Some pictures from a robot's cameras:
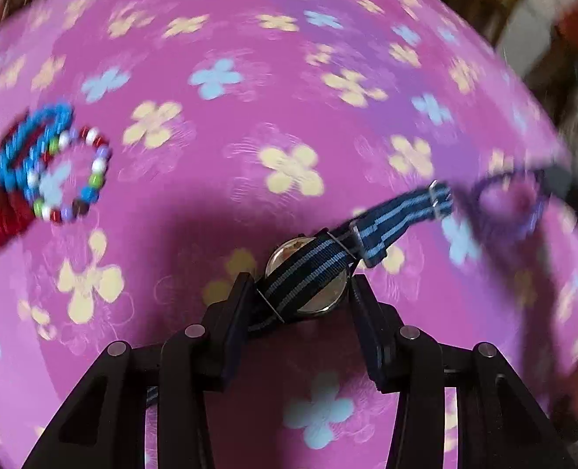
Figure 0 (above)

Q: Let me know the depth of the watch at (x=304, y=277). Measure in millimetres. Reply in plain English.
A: The camera is separated from the watch at (x=304, y=277) by 119mm.
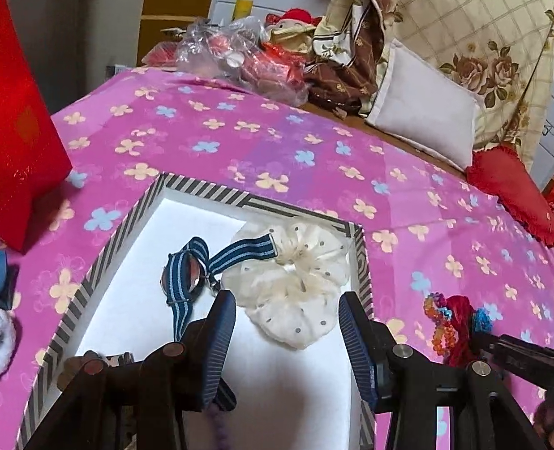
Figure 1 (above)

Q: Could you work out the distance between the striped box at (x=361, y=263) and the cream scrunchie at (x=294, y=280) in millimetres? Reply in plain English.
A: The distance separating the striped box at (x=361, y=263) and the cream scrunchie at (x=294, y=280) is roughly 77mm.
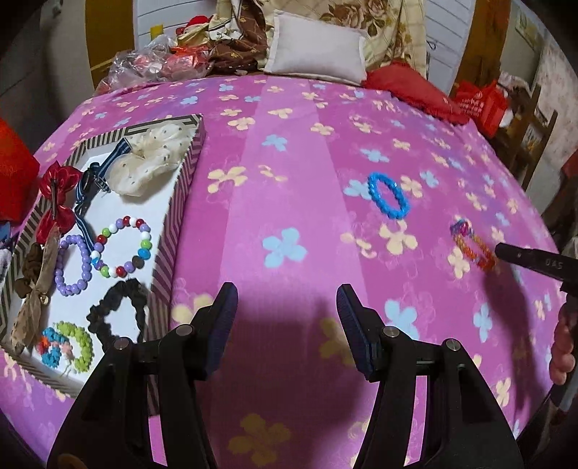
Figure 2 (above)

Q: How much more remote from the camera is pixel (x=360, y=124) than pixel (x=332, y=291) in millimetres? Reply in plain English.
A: Relative to the camera, pixel (x=360, y=124) is deeper than pixel (x=332, y=291) by 196mm.
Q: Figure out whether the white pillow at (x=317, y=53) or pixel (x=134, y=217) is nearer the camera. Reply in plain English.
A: Measured from the camera, the closer of pixel (x=134, y=217) and the white pillow at (x=317, y=53) is pixel (x=134, y=217).
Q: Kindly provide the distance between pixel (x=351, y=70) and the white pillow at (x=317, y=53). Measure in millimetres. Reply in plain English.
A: A straight line from pixel (x=351, y=70) to the white pillow at (x=317, y=53) would be 146mm long.
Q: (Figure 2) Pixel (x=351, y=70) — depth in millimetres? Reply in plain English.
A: The distance from the camera to pixel (x=351, y=70) is 668mm.
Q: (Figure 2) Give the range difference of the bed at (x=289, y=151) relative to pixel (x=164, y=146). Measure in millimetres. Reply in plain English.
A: Subtracting the depth of pixel (x=164, y=146) from that of the bed at (x=289, y=151) gives 56mm.
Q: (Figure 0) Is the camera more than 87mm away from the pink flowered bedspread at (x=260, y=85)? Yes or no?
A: yes
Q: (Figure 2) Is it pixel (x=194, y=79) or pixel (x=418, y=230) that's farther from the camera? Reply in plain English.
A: Comparing pixel (x=194, y=79) with pixel (x=418, y=230), the object at greater depth is pixel (x=194, y=79).
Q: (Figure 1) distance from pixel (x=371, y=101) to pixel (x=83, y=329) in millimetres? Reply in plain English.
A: The vector from pixel (x=371, y=101) to pixel (x=83, y=329) has a length of 895mm.
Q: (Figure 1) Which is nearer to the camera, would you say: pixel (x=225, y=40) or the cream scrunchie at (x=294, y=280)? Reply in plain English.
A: Comparing how far pixel (x=225, y=40) and the cream scrunchie at (x=294, y=280) are from the camera, the nearer is the cream scrunchie at (x=294, y=280).
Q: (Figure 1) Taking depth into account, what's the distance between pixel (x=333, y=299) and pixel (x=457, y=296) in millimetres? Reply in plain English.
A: The real-world distance between pixel (x=333, y=299) and pixel (x=457, y=296) is approximately 199mm.
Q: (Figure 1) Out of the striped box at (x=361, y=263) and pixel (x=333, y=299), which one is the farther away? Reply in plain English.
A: Between pixel (x=333, y=299) and the striped box at (x=361, y=263), the one that lies farther from the camera is the striped box at (x=361, y=263).
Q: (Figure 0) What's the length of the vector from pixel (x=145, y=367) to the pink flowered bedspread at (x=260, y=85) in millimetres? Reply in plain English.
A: The segment joining pixel (x=145, y=367) and the pink flowered bedspread at (x=260, y=85) has a length of 187mm.
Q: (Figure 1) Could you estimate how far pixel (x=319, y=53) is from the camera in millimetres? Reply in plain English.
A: Pixel (x=319, y=53) appears at a camera distance of 732mm.
